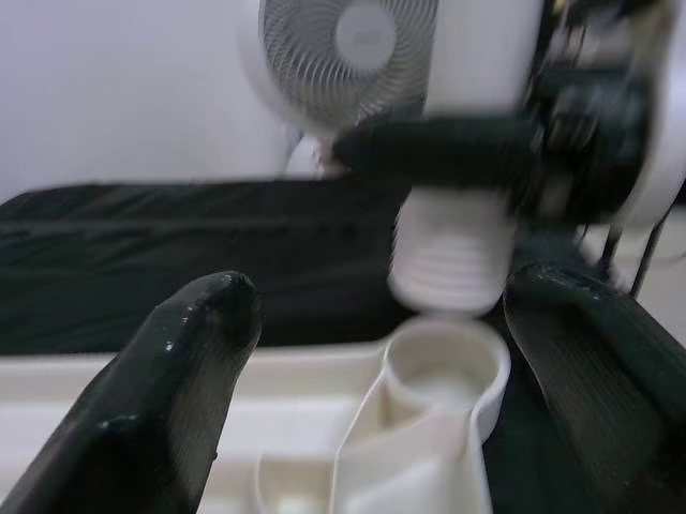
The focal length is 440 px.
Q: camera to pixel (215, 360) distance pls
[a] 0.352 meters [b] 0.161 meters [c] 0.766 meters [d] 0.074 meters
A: d
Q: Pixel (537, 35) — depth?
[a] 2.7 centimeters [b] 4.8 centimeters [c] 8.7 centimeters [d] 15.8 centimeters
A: d
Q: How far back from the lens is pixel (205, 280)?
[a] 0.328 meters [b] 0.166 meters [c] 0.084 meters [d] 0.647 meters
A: c
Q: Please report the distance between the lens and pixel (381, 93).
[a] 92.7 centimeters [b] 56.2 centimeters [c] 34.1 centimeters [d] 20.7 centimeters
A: b
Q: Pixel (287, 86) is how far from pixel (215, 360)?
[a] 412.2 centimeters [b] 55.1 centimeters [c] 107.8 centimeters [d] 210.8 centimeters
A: b
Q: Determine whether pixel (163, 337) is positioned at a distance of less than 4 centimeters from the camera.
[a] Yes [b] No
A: b
